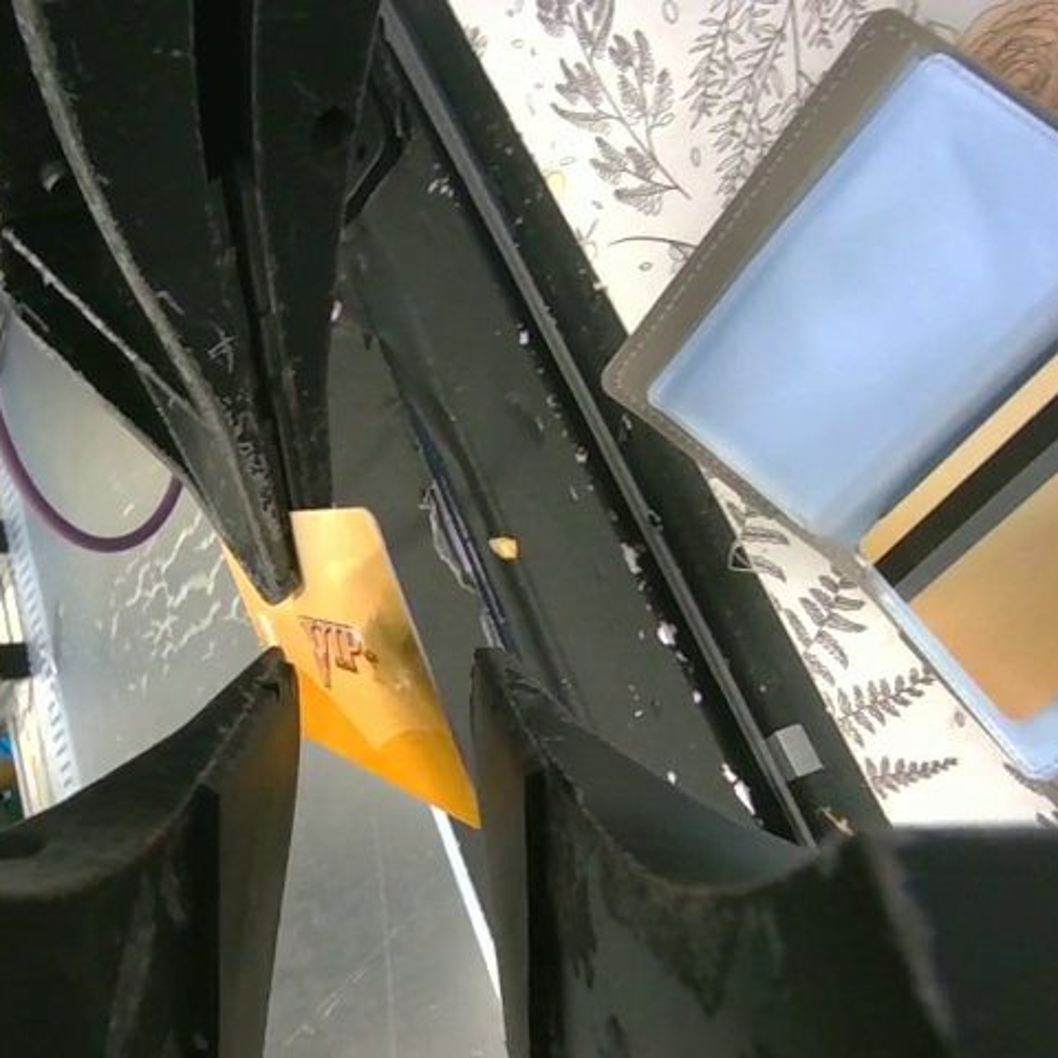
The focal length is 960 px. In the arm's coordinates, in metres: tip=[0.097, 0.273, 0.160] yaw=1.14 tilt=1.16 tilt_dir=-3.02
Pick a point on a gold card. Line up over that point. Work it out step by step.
Gold card: pixel (338, 629)
Going straight down, the gripper lands at: (397, 656)
Error right in the picture ≈ -0.018 m
Error up in the picture ≈ 0.004 m
Picture right, in the arm's axes = (cos(yaw), sin(yaw)) = (cos(1.14), sin(1.14)) = (0.418, 0.909)
Picture up, in the arm's axes = (-sin(yaw), cos(yaw)) = (-0.909, 0.418)
Move = error right × picture right + error up × picture up = -0.018 × (0.418, 0.909) + 0.004 × (-0.909, 0.418) = (-0.011, -0.015) m
Goal = tip + move = (0.097, 0.273) + (-0.011, -0.015) = (0.086, 0.258) m
Distance to move = √((-0.011)² + (-0.015)²) = 0.019 m
Already lined up (within 0.02 m)? 0.019 < 0.02, so yes
